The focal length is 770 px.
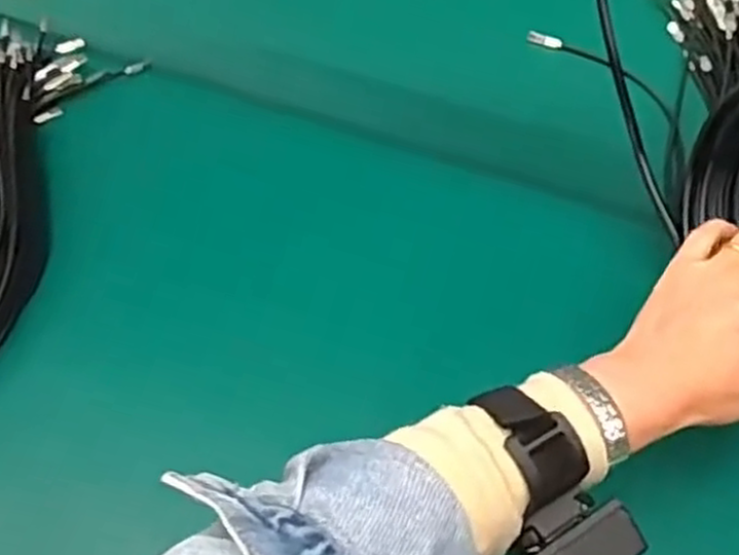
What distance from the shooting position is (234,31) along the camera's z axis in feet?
2.73

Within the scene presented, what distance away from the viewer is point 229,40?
32.44 inches

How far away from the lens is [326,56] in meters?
0.86

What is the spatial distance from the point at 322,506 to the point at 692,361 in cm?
20.2

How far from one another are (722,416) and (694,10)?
517mm

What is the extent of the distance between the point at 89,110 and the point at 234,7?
0.21 metres

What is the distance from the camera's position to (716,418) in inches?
15.03

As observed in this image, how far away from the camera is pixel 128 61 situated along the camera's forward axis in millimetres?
768

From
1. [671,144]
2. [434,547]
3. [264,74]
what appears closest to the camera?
[434,547]

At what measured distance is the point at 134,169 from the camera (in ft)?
2.35

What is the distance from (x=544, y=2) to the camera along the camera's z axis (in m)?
0.95

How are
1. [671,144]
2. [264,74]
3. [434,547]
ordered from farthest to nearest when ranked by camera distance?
1. [264,74]
2. [671,144]
3. [434,547]

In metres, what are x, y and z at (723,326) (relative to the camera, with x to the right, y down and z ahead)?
(0.183, 0.025, 0.387)

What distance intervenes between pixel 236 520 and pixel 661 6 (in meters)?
0.70

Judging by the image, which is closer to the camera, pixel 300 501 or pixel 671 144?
pixel 300 501

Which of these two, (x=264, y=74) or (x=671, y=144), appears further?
(x=264, y=74)

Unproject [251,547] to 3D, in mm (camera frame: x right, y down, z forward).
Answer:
(-40, 93, 267)

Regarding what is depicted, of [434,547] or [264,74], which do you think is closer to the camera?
[434,547]

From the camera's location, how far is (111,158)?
70.8 cm

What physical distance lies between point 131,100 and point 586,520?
0.59 m

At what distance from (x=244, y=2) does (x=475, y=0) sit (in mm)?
282

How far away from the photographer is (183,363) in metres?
0.83

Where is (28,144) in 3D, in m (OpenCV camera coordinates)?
(-0.283, -0.111, 0.665)
